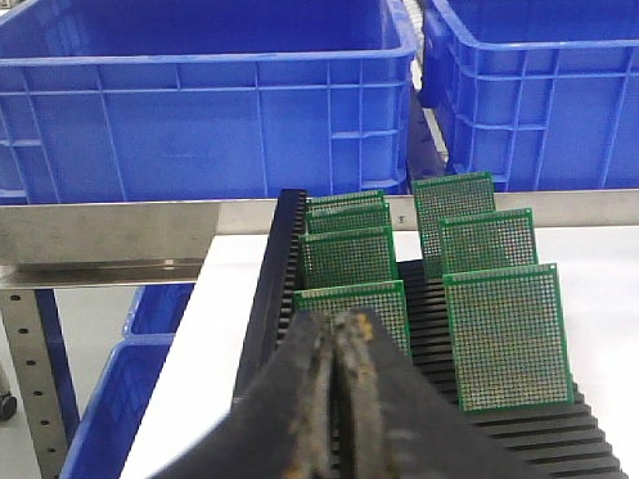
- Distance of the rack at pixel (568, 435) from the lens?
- About 317 mm
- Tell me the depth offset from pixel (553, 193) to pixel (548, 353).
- About -263 mm
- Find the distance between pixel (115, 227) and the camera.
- About 616 mm
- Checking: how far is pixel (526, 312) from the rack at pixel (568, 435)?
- About 63 mm
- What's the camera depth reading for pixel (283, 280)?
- About 348 mm
